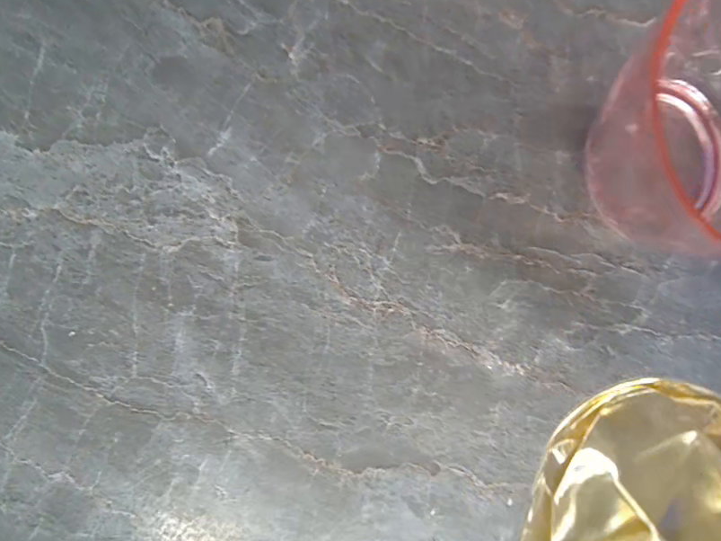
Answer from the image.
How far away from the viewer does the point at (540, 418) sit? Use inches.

9.4 in from the camera.

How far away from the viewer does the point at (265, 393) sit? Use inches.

9.6 in from the camera.

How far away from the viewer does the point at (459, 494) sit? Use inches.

9.4 in from the camera.

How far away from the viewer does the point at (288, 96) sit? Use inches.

9.7 in from the camera.

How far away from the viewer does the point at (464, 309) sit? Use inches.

9.5 in from the camera.

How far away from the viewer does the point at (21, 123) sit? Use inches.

9.9 in from the camera.

